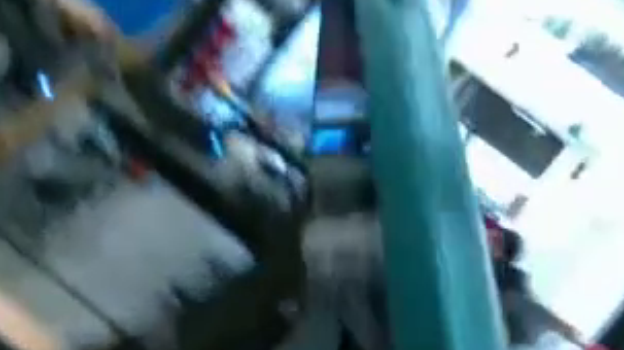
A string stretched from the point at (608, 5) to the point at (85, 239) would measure 320.4 cm.
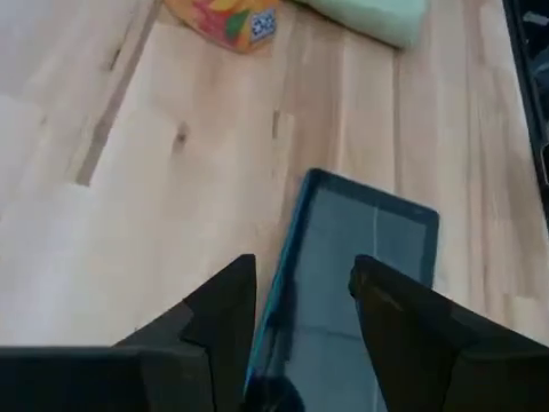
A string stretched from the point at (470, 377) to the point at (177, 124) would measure 26.8 cm.
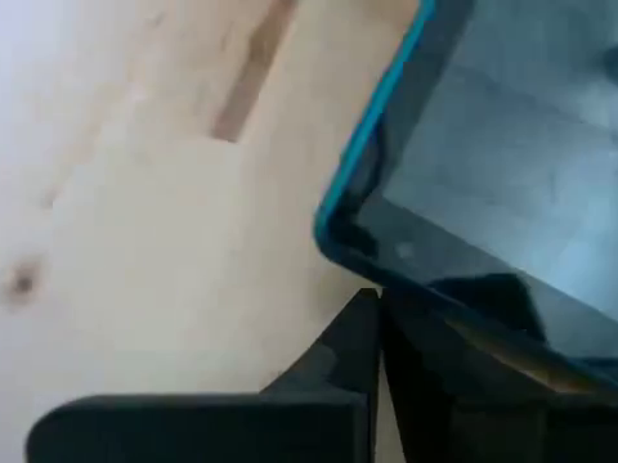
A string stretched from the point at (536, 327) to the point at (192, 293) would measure 9.0 cm.
